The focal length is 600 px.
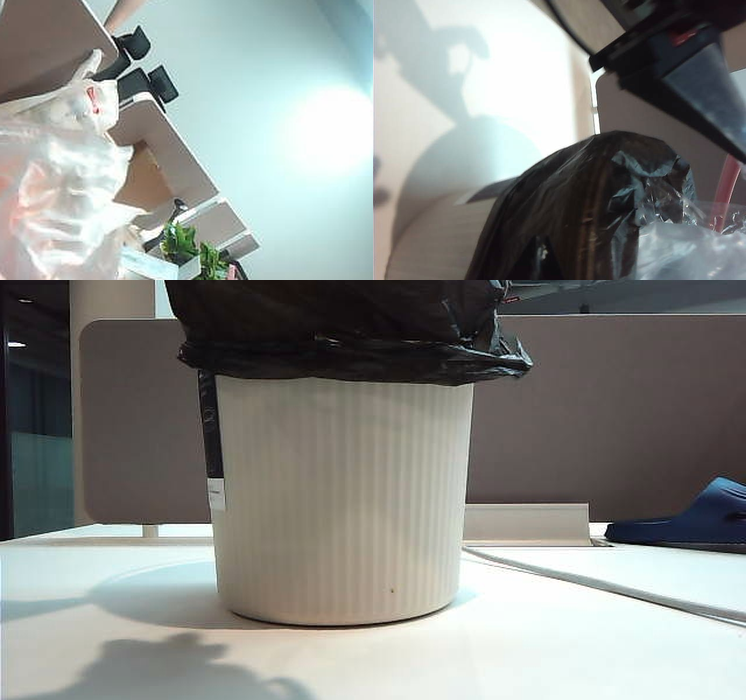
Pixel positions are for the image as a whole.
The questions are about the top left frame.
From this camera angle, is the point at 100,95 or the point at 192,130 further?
the point at 192,130

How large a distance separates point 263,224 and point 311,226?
39.3 cm

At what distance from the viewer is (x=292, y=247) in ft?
16.098

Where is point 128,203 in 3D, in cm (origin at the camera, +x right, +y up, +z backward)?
(-13.8, -15.1, -142.7)

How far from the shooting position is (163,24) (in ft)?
17.620

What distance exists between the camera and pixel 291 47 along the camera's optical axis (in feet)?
17.266

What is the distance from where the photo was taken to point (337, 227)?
4.922 m

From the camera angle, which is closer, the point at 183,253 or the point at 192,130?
the point at 183,253

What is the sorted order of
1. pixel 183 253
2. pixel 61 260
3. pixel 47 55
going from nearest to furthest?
pixel 61 260 → pixel 47 55 → pixel 183 253

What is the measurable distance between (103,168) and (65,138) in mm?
16

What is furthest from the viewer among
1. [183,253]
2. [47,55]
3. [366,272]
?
[366,272]

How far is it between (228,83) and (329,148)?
102.1cm

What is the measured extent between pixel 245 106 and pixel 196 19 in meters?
0.890

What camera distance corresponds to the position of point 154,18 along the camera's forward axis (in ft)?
17.674

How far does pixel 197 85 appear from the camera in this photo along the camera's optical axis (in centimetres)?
524.2

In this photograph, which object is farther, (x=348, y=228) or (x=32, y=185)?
(x=348, y=228)

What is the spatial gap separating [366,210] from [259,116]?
1180 mm

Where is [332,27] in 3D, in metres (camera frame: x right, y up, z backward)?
(1.255, 0.965, -5.272)

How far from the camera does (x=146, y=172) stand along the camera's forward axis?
1.397 metres

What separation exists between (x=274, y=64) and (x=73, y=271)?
517.8 cm

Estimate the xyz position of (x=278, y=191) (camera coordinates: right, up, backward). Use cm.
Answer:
(76.0, -42.8, -500.3)

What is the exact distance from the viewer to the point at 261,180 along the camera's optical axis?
5.027 meters

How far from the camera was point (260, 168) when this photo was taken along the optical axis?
16.566 ft
